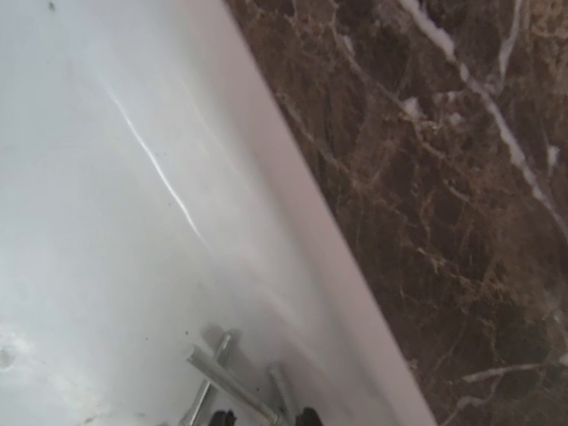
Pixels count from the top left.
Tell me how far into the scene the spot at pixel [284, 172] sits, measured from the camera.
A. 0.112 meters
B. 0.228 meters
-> A
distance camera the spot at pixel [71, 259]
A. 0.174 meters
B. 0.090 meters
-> B
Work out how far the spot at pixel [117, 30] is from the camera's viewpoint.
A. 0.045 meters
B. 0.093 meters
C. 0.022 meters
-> B
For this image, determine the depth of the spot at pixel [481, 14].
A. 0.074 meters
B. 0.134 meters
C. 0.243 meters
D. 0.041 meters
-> B
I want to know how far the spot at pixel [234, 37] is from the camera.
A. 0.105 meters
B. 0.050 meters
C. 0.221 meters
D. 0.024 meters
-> A
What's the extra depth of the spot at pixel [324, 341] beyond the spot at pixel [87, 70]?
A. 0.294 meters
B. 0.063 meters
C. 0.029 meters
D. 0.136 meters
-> C
